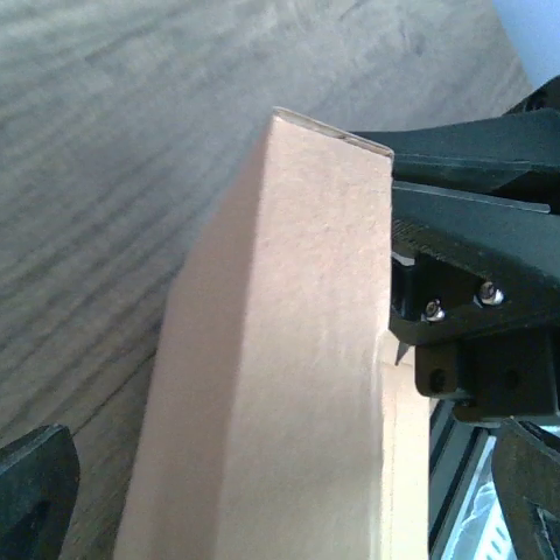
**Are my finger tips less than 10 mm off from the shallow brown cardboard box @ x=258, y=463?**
nope

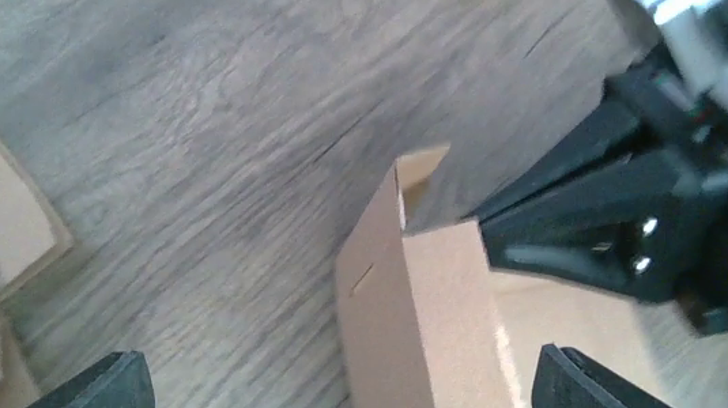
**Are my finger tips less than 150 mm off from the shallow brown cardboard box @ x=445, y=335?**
yep

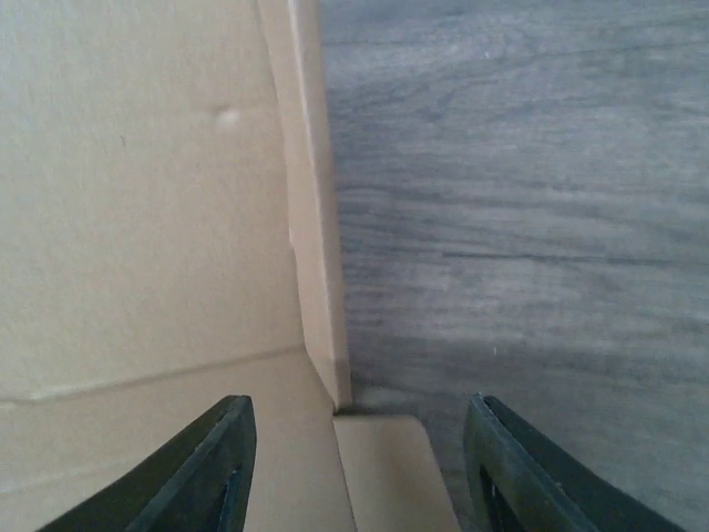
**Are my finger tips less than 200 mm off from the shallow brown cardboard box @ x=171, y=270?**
yep

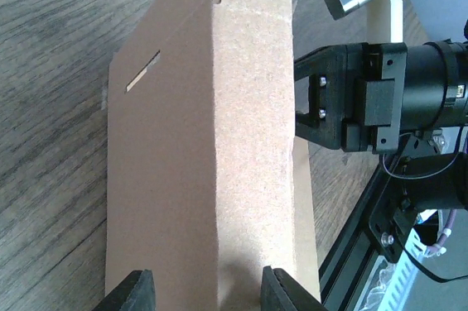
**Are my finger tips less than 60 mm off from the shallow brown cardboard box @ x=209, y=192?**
yep

